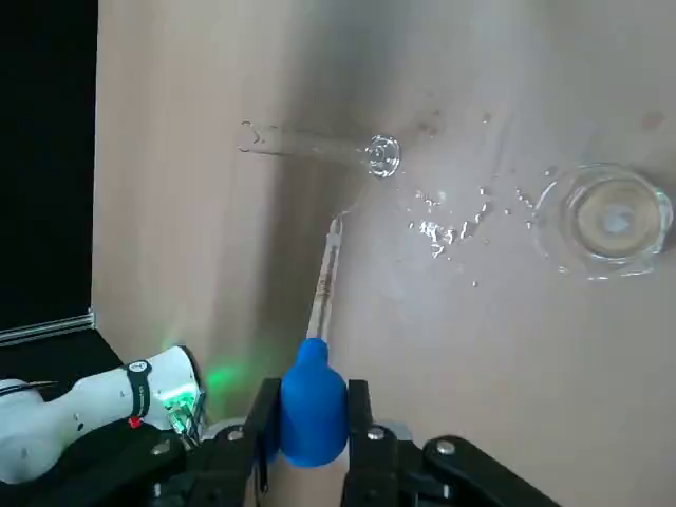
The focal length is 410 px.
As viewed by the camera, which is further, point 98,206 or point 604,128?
point 98,206

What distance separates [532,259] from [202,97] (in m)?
0.741

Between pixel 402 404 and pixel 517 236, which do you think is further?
pixel 402 404

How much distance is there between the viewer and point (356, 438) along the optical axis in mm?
107

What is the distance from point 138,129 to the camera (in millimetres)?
1087

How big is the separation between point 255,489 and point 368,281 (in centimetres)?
52.2

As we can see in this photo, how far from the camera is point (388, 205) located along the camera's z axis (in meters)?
0.590

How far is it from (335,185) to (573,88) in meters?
0.345

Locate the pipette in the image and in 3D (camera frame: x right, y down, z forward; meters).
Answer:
(313,406), at (-0.008, 0.049, 0.132)

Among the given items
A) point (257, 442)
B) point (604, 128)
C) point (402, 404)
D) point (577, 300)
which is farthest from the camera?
point (402, 404)

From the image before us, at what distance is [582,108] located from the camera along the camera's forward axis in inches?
16.50

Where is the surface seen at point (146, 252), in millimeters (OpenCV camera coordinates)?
(-535, -6, 1128)

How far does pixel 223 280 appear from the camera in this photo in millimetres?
891

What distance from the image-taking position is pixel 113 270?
4.280 ft

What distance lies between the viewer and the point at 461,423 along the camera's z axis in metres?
0.547

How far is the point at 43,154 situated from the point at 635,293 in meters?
1.484

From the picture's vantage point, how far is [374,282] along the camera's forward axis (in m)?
0.620

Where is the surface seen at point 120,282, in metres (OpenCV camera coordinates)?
(-0.685, 0.085, 1.275)
